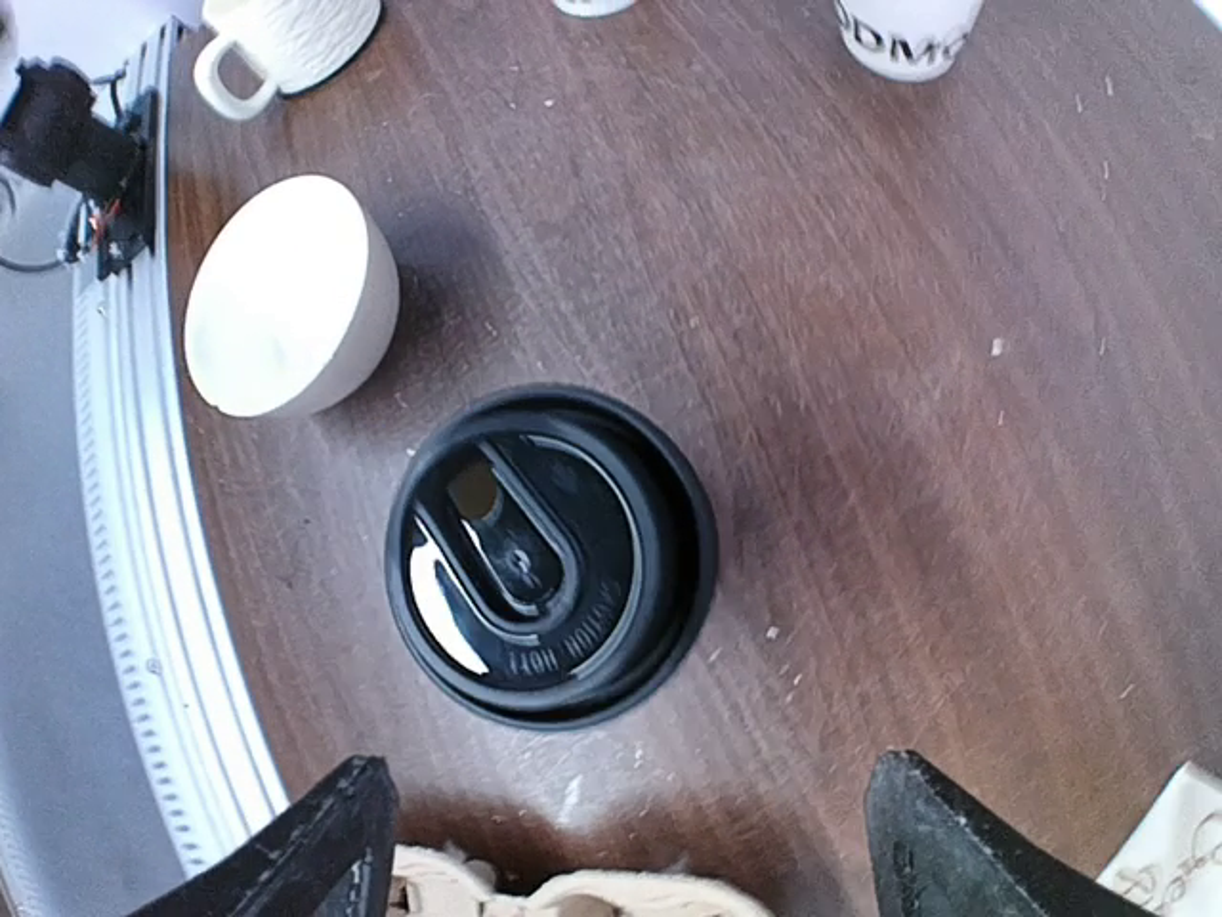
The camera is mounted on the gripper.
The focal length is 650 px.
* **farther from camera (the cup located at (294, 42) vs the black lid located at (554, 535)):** The cup.
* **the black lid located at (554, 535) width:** 8.0 centimetres.
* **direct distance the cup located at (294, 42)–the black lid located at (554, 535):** 37.9 centimetres.
